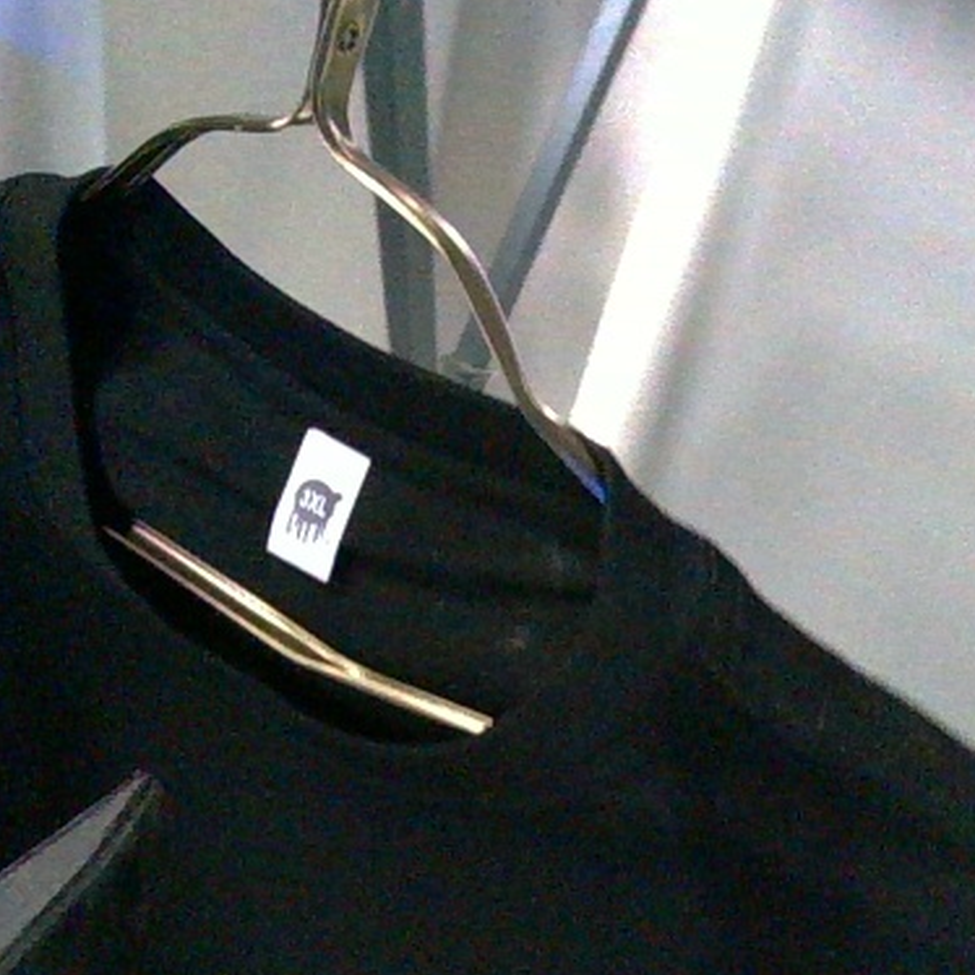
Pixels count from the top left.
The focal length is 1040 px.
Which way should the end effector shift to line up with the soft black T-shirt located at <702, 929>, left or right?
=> Right
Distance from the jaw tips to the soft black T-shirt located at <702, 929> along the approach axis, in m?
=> 0.090 metres
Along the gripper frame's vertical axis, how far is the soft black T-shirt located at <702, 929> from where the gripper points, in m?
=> Down: 0.109 metres
